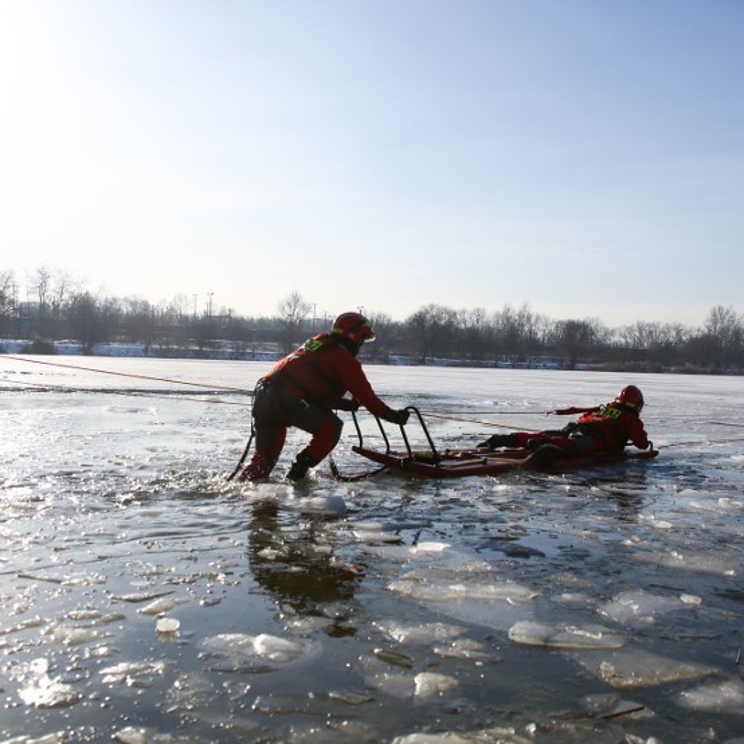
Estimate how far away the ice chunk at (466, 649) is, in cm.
293.0
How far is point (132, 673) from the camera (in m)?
2.617
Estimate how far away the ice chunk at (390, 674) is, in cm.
264.8
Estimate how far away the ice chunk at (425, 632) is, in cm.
310.0
